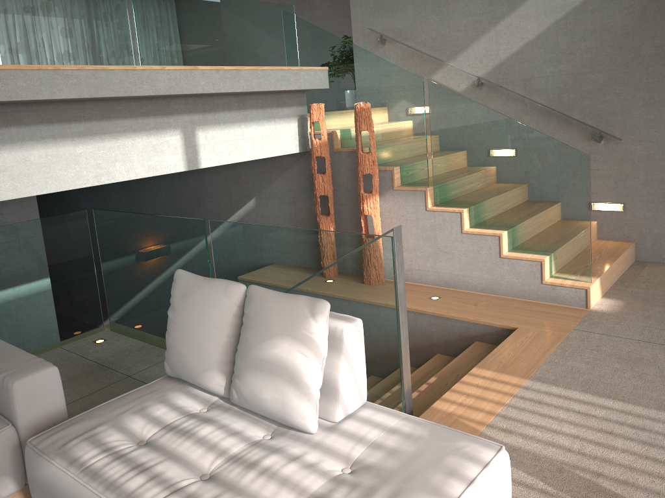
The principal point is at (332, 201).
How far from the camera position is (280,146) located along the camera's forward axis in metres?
5.26

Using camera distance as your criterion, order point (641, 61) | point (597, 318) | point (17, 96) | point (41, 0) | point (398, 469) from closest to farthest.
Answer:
1. point (398, 469)
2. point (17, 96)
3. point (41, 0)
4. point (597, 318)
5. point (641, 61)

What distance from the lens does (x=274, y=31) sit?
503 cm

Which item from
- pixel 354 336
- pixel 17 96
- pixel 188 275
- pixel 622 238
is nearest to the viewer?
pixel 354 336

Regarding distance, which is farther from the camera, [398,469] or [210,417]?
[210,417]

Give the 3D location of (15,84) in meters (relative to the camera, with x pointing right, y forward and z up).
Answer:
(-1.77, 3.20, 0.65)

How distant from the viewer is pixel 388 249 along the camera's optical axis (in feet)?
8.81

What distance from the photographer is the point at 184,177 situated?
695 centimetres

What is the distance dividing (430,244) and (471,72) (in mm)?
2050

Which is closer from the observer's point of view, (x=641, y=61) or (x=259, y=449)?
(x=259, y=449)

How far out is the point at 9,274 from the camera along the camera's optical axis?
3.97 m

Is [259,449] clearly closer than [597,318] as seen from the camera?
Yes

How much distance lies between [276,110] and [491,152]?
76.2 inches

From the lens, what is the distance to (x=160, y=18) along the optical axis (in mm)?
4137

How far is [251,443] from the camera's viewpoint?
2124 mm

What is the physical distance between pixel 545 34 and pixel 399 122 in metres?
1.71

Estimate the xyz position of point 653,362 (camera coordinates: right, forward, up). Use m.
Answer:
(1.85, 3.30, -0.93)

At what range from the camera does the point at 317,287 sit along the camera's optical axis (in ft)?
9.92

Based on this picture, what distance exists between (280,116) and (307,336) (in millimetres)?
3365

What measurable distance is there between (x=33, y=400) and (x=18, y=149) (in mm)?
1702

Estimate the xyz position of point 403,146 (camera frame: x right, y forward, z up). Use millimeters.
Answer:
(622, 5021, 479)

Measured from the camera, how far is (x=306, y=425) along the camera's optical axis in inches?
84.0

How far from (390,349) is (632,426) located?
3.87ft
